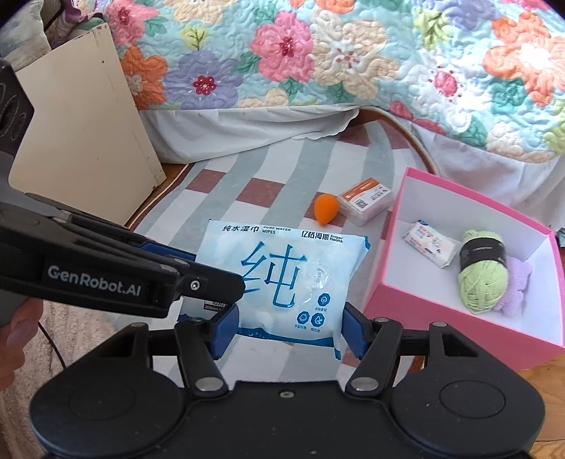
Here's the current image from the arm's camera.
From the camera's point of view, is the point at column 275, row 126 more than 20 centimetres away? -> yes
For this image, determine the depth of the point at column 340, row 193. [cm] -> 47.1 centimetres
How far away does the point at column 78, row 340 sit from the point where this was shot, in cm? -> 22.3 centimetres
Which of the point at column 493, row 224 and the point at column 489, row 278 is at the greater distance from the camera? -> the point at column 493, row 224
Does the point at column 231, row 292 fall at a range of less than 35 centimetres from the camera? -> yes
I'd like the distance from the camera to the point at column 143, row 210. [cm] -> 49.7 centimetres
